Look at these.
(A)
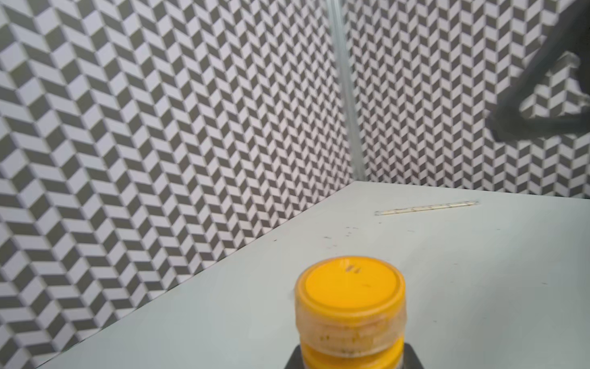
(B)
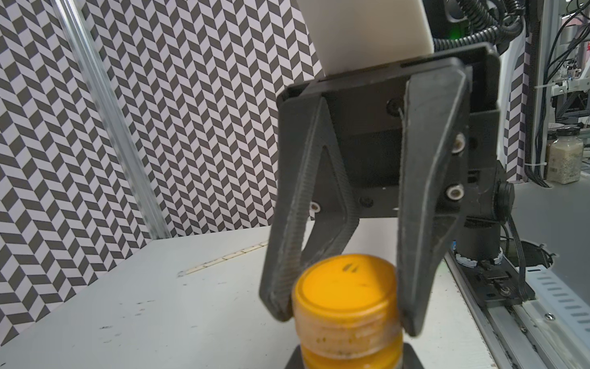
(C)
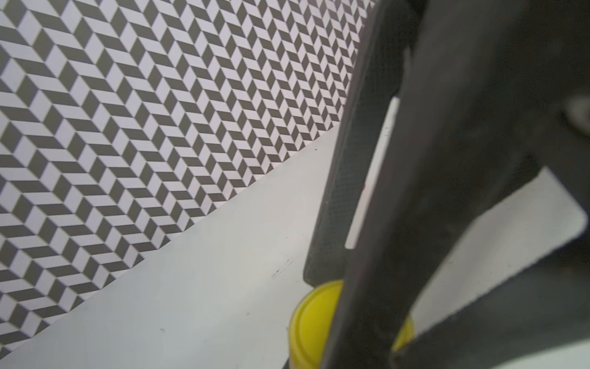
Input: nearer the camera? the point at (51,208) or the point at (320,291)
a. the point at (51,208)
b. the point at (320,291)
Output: b
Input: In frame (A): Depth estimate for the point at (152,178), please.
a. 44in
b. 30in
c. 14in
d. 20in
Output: d
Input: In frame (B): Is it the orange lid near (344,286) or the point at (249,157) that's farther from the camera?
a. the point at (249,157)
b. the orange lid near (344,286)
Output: a
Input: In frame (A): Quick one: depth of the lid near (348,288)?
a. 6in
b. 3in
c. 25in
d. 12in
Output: b
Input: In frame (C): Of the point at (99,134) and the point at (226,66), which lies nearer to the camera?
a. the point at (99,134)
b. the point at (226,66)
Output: a
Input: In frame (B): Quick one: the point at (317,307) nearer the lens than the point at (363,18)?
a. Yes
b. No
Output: a
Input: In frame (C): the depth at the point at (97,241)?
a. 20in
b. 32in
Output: a
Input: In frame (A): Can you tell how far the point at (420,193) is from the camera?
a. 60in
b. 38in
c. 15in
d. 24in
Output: d
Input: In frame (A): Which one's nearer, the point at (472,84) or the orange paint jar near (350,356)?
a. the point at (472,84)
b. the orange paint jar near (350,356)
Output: b
